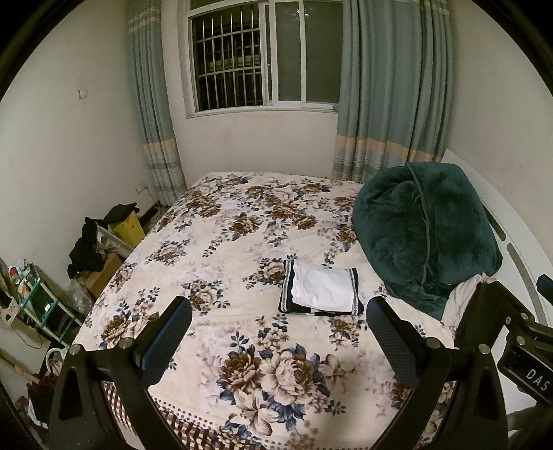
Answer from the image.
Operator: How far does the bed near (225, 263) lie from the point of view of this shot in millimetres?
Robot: 948 mm
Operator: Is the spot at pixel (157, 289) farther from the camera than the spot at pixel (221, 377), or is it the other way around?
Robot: the spot at pixel (157, 289)
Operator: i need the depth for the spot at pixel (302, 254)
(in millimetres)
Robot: 980 mm
